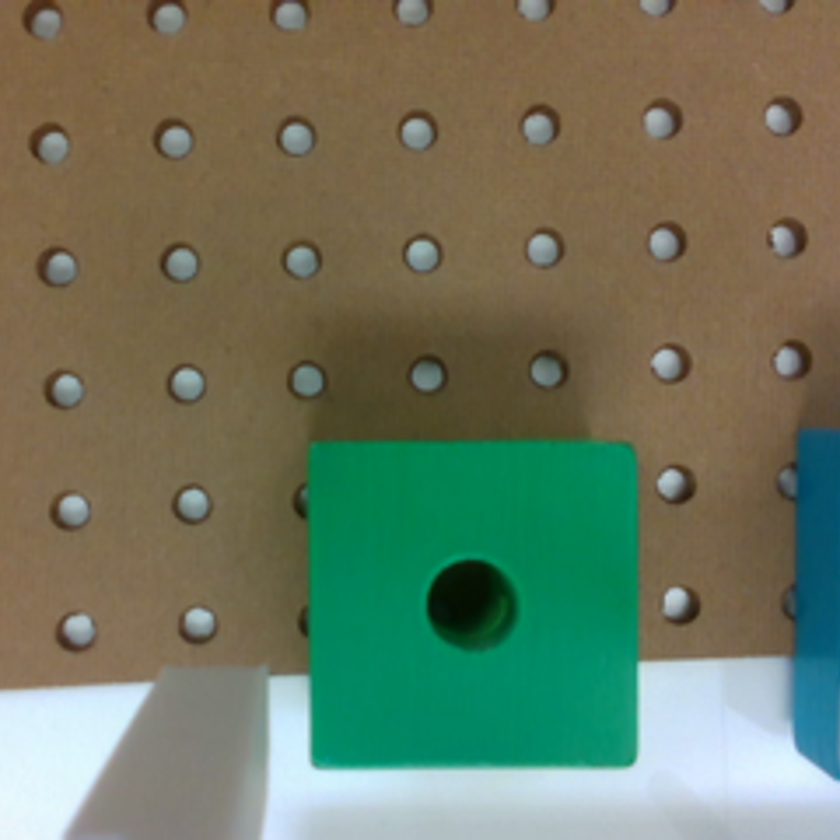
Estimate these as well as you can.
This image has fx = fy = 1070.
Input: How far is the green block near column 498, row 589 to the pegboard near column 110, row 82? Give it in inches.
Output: 5.0in
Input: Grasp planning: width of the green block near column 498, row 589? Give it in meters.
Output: Close to 0.056m.
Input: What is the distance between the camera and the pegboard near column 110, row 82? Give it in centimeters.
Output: Its depth is about 21.6cm.
